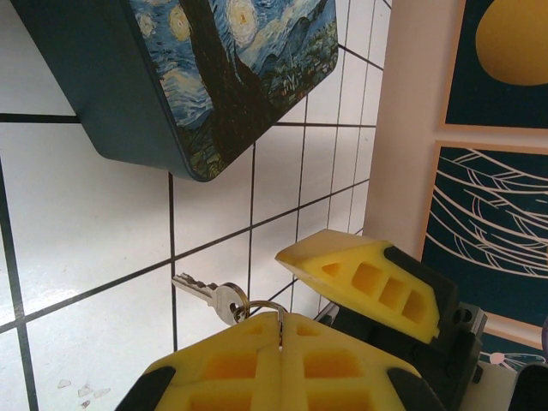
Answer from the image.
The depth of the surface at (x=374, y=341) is 165 mm.
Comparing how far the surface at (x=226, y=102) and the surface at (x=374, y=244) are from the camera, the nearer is the surface at (x=374, y=244).
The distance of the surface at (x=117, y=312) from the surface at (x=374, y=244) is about 176 mm.
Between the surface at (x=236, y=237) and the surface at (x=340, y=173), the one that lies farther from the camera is the surface at (x=340, y=173).
